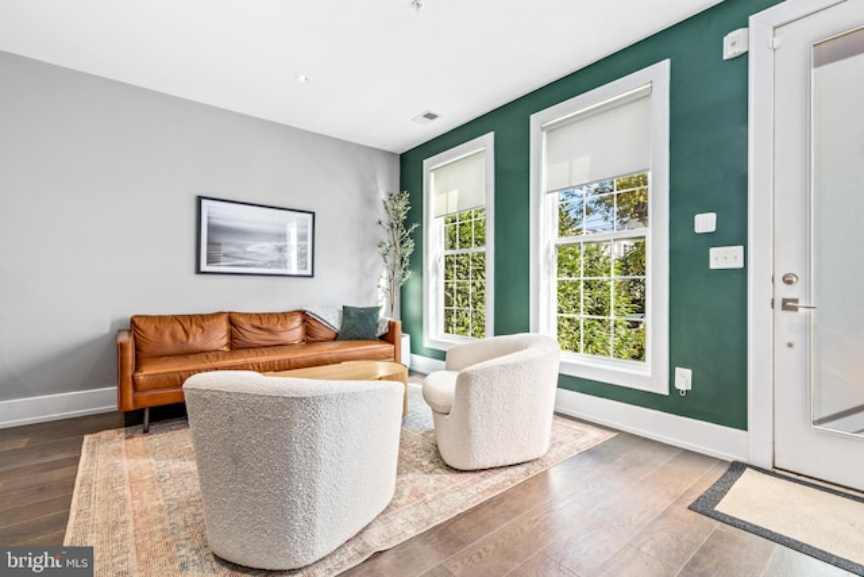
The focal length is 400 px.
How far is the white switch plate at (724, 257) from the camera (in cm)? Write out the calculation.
Opposite edges: (708, 257), (744, 257)
Physical span ≈ 21.8 cm
Apparent span = 744 - 708 = 36 px
Distance = focal length * physical span / apparent span = 400 * 21.8 / 36 = 242.2 cm
